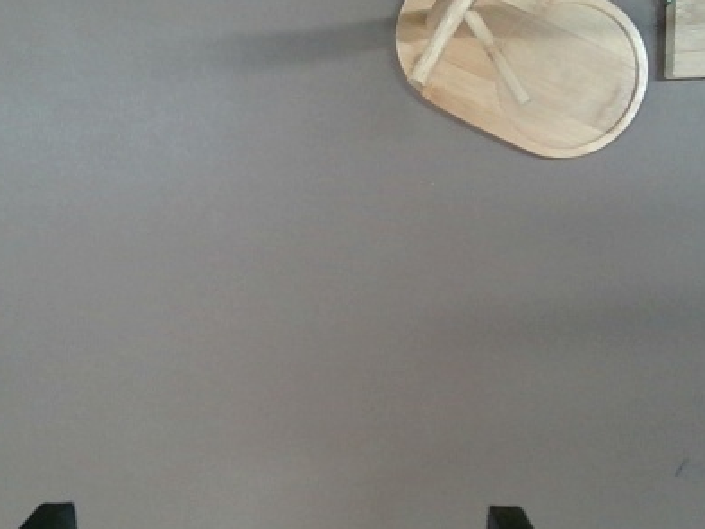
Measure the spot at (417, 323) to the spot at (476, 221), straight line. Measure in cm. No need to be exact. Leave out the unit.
11
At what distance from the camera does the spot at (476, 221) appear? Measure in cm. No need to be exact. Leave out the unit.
63
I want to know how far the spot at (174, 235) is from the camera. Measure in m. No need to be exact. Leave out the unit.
0.63
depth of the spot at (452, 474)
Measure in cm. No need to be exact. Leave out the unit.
67
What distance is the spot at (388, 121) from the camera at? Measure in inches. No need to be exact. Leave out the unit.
24
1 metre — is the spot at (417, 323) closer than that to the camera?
Yes
